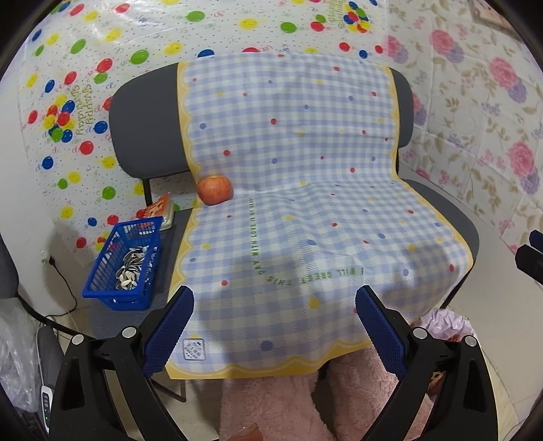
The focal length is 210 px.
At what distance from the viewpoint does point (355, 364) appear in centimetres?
30.4

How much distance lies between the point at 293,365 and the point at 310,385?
0.145 metres

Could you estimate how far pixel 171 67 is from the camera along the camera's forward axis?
1.096ft

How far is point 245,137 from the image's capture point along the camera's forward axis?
43.1cm

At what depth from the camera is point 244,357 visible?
0.712 ft

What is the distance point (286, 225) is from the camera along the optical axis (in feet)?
1.185

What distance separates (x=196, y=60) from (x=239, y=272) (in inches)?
18.74

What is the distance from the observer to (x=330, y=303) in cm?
25.8

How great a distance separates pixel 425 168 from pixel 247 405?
91.6cm

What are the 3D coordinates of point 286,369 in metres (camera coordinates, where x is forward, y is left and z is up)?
(0.223, -0.017, -0.175)

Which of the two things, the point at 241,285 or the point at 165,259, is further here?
the point at 165,259

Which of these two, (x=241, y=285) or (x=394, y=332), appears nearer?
(x=394, y=332)

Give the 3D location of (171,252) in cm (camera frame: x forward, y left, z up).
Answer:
(34.5, 18.3, -3.9)

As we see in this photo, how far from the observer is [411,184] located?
506 mm

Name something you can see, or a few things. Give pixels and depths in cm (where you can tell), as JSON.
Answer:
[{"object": "blue plastic basket", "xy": [102, 287]}, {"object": "red-orange apple", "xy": [214, 189], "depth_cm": 44.4}]

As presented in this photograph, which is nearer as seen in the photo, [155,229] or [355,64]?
[155,229]

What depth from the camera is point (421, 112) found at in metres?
0.552

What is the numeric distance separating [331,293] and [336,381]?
0.210 meters
